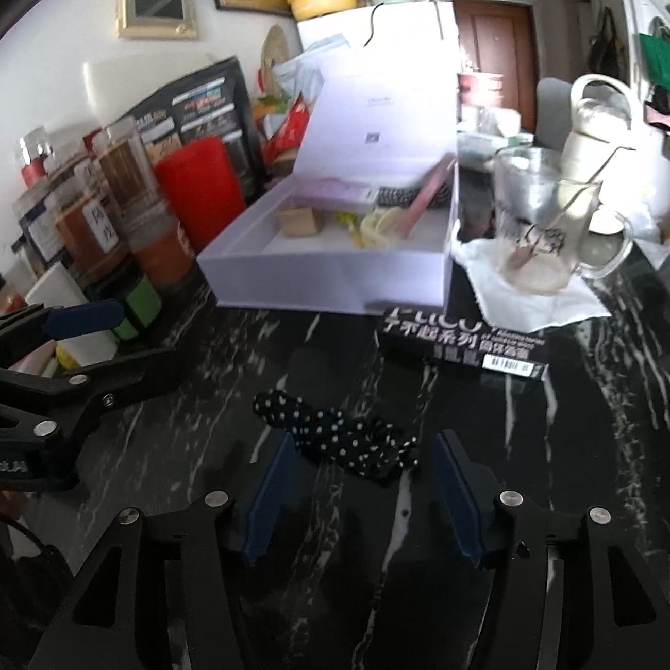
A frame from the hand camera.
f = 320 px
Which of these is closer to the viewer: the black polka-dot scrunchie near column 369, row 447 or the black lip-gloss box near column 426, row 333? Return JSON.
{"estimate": "black polka-dot scrunchie"}
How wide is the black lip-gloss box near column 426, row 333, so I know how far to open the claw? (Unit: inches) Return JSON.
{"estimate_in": 1.2}
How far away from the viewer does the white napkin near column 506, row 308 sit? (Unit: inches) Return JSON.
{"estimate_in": 9.0}
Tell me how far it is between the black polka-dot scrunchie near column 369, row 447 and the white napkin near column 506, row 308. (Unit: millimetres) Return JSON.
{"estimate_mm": 154}
